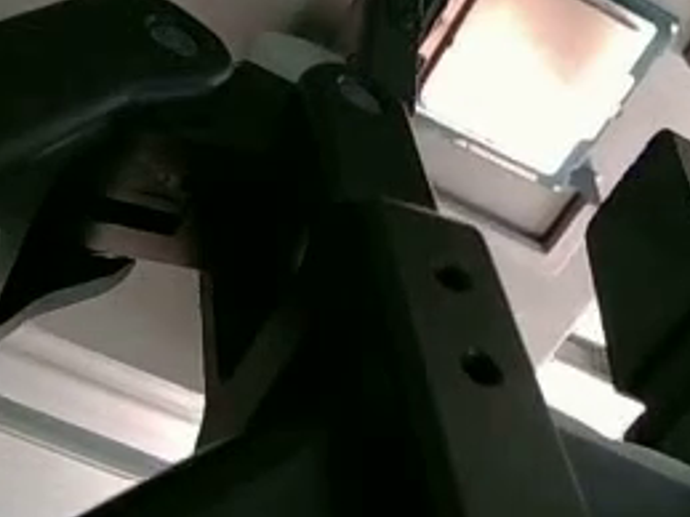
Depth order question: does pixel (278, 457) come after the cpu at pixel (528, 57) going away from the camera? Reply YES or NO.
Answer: NO.
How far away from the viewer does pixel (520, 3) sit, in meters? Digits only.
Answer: 0.162
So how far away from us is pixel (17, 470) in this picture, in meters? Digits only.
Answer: 0.259
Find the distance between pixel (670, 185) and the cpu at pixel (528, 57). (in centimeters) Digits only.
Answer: 3.7
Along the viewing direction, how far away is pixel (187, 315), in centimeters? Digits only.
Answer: 22.1
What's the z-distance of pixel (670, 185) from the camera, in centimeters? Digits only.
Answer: 14.2
